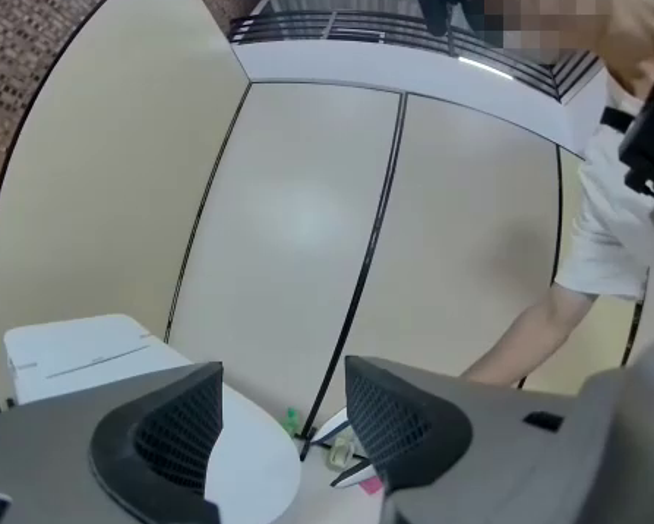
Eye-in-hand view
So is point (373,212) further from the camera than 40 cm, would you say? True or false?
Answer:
True.
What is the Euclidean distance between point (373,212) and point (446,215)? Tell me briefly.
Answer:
About 31.4 cm apart.
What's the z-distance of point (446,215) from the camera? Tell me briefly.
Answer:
Roughly 90.0 cm.
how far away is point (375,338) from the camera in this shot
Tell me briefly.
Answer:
Maybe 90.6 cm.
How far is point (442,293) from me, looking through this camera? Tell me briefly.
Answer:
Approximately 88.9 cm.
